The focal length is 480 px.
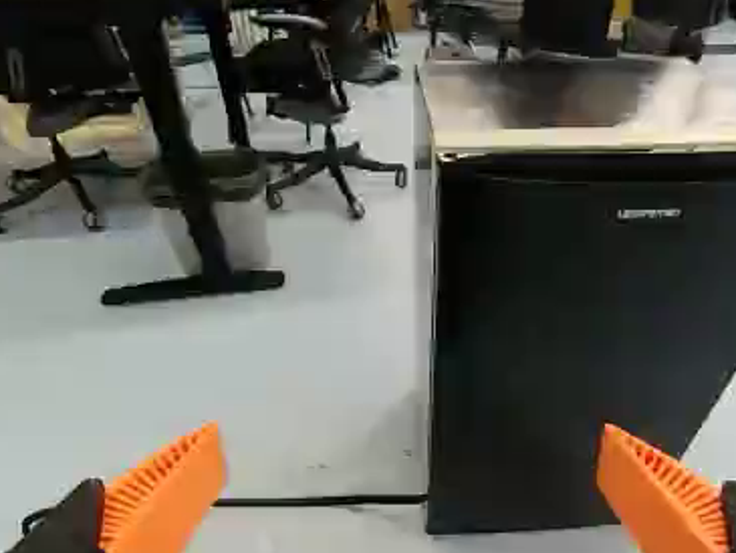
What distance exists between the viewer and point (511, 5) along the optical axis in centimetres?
457.4

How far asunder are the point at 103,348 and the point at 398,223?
112.6 cm

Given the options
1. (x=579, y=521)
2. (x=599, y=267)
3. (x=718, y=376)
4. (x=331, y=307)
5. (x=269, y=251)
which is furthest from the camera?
(x=269, y=251)

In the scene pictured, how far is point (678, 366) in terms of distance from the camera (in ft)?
2.113

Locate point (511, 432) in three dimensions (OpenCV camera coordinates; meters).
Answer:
(0.230, 0.251, 0.730)

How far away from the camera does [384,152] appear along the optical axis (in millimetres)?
2636

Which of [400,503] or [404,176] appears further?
[404,176]

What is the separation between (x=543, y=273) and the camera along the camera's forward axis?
0.559m

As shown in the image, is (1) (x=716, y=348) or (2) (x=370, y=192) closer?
(1) (x=716, y=348)

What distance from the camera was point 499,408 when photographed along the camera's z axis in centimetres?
69.7

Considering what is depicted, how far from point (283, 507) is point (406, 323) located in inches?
26.08

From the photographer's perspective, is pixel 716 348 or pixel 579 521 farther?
pixel 579 521

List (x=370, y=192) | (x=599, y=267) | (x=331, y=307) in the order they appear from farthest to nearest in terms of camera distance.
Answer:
(x=370, y=192), (x=331, y=307), (x=599, y=267)

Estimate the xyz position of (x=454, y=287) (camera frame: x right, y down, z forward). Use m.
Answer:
(0.106, 0.015, 0.578)

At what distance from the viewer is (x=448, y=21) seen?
461.5 centimetres

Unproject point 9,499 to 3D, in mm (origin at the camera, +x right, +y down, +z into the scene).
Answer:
(-792, 497, 1087)

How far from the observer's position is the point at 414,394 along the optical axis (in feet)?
4.074

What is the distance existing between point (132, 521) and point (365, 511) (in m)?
0.973

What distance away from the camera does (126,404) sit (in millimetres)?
1296

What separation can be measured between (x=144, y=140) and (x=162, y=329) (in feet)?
5.021

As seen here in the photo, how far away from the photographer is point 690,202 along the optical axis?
1.646ft

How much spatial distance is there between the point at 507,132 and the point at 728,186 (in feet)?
0.803

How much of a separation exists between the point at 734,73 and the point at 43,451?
17.211 feet
